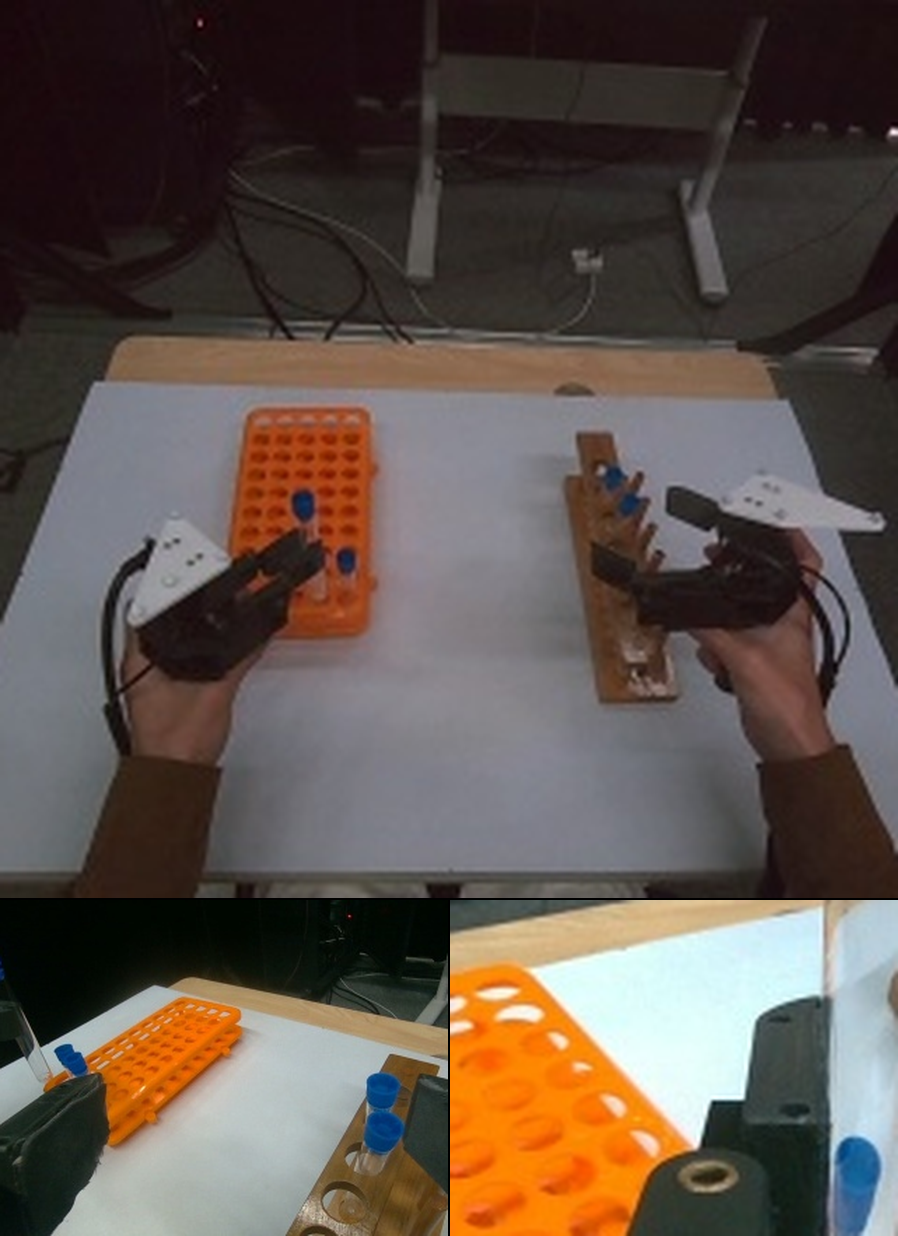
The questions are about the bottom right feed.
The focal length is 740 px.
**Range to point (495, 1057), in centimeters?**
Point (495, 1057) sits 29.0 cm from the camera.

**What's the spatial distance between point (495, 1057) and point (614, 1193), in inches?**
The direct distance between point (495, 1057) and point (614, 1193) works out to 3.4 in.

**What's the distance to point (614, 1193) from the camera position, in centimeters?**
In camera coordinates, point (614, 1193) has a depth of 23.2 cm.

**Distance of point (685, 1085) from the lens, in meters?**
Measured from the camera, point (685, 1085) is 0.351 m away.

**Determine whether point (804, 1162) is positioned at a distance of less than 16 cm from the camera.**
Yes.

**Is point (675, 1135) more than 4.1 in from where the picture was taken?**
Yes.

